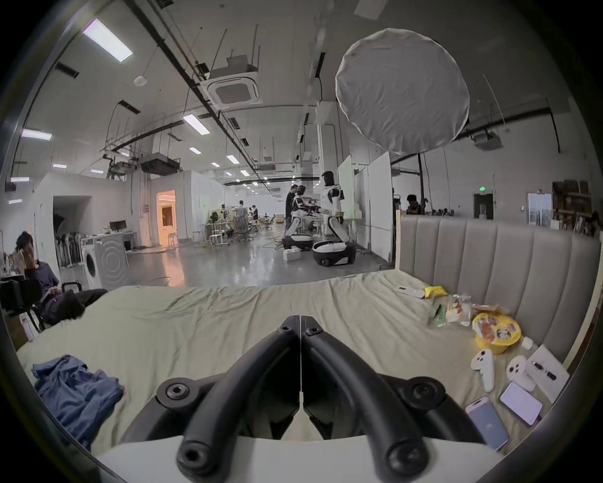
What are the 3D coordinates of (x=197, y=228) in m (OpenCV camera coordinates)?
(-4.031, -0.504, 6.095)

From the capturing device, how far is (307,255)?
11.792 ft

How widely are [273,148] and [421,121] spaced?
7458 mm

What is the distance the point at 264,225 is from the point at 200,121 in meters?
4.380

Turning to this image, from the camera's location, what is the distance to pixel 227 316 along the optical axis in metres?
0.622

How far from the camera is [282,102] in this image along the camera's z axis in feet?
15.866

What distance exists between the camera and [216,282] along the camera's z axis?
8.043 feet

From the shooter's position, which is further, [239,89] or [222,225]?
[222,225]

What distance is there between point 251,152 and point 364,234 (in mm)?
6357

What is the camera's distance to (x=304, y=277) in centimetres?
246.0

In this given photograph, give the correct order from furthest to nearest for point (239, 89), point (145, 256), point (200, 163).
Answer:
point (200, 163) → point (145, 256) → point (239, 89)

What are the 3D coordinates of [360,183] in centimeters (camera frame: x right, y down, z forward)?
(128.9, -127.8, 364.2)

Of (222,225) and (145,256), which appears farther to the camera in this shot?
(222,225)

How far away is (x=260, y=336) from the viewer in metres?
0.506

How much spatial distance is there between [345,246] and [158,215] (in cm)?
703.8

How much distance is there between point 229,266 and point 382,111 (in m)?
3.310

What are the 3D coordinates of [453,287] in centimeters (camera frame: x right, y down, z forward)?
(66.1, 20.1, 57.6)

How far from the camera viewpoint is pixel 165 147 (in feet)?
16.080

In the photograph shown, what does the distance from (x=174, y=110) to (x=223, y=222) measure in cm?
406.7

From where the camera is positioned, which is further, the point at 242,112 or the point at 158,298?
the point at 242,112

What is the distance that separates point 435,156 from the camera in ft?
18.531

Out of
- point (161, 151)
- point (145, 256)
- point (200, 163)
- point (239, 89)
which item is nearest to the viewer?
point (239, 89)

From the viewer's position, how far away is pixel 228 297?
2.580ft
